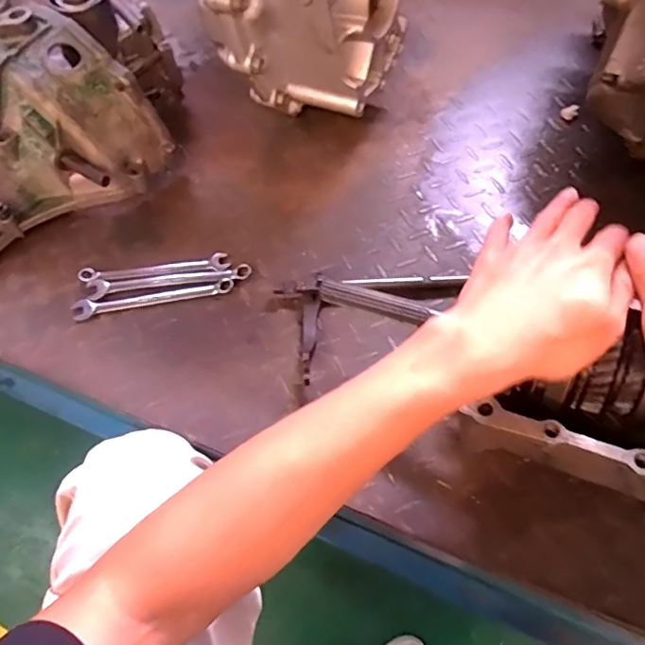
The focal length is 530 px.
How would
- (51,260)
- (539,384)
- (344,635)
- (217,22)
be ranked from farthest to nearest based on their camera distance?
(344,635) > (51,260) > (217,22) > (539,384)

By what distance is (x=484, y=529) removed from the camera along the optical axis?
0.41m

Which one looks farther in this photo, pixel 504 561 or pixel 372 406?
pixel 504 561

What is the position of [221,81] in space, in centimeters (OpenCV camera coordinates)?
(-12.9, -30.9, 68.1)

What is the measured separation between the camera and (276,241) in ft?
1.89

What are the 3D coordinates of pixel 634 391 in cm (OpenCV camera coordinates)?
(19.8, 4.4, 33.7)

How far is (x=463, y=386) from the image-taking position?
0.984ft

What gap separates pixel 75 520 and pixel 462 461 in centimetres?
30.3

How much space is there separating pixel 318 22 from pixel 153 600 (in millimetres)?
493

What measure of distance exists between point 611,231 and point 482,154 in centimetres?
28.4

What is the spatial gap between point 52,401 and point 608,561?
971mm

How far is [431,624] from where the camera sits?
94.6 centimetres

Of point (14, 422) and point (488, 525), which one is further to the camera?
point (14, 422)

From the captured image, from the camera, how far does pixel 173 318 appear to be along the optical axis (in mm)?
538

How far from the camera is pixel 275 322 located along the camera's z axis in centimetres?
52.6

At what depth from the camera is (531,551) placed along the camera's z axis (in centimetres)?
40.4

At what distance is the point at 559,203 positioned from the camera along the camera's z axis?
1.279 feet

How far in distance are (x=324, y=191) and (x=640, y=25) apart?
13.08 inches

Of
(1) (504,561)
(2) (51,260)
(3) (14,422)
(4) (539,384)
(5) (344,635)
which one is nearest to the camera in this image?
(4) (539,384)

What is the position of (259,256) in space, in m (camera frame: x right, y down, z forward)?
(-0.067, -0.070, 0.567)

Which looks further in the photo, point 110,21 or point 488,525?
point 110,21

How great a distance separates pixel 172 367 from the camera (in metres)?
0.51

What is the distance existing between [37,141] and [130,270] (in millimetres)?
167
